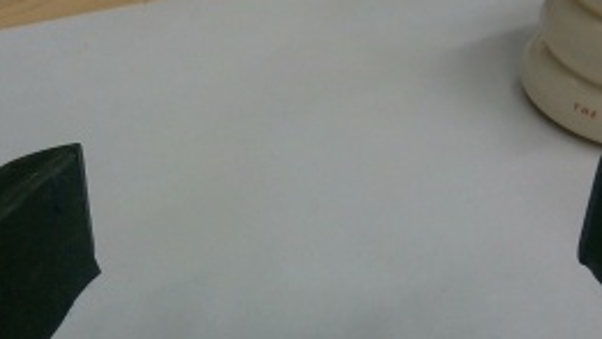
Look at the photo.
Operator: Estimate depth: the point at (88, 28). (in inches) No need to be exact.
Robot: Around 13in.
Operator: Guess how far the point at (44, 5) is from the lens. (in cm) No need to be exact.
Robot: I'd estimate 39cm.
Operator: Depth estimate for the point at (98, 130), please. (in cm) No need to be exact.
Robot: Approximately 26cm.
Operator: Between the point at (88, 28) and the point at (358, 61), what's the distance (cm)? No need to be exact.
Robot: Just about 19cm.
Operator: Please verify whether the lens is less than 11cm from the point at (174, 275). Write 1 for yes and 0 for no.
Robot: 0
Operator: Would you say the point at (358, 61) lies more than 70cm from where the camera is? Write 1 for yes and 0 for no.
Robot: 0
